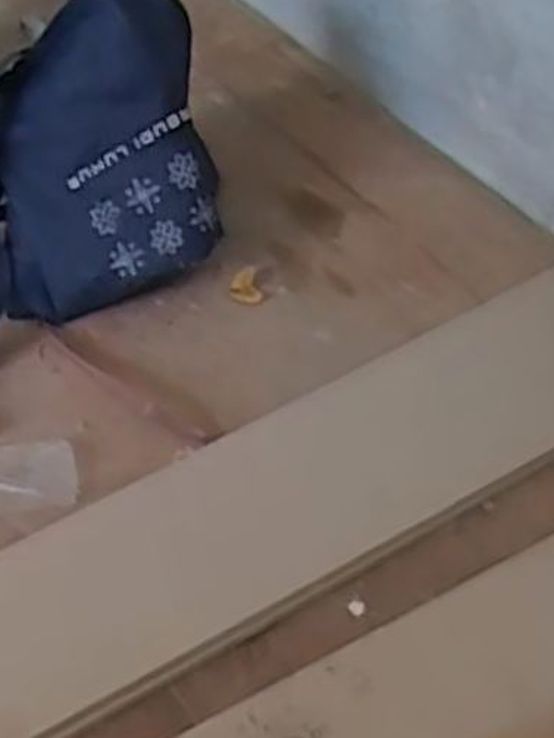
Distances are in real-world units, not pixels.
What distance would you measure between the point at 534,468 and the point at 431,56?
34.2cm

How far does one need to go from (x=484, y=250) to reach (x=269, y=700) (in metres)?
0.363

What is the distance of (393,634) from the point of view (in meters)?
0.518

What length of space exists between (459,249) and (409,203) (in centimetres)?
5.8

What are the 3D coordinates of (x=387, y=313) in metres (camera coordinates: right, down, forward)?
(0.070, -0.035, 0.702)

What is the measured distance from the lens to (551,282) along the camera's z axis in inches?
26.92

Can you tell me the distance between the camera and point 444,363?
0.639 meters

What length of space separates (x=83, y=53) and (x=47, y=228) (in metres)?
0.106

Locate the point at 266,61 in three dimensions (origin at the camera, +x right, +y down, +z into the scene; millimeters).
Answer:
(-9, -252, 911)

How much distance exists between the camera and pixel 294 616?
540 mm

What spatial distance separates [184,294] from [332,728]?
1.048ft

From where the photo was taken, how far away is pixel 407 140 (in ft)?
2.674

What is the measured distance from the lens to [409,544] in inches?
22.32

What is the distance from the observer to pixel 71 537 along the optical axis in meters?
0.571

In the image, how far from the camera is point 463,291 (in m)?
0.720

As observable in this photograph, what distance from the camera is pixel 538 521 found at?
587 mm

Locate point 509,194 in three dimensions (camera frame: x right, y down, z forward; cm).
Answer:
(16.0, -11.9, 76.8)
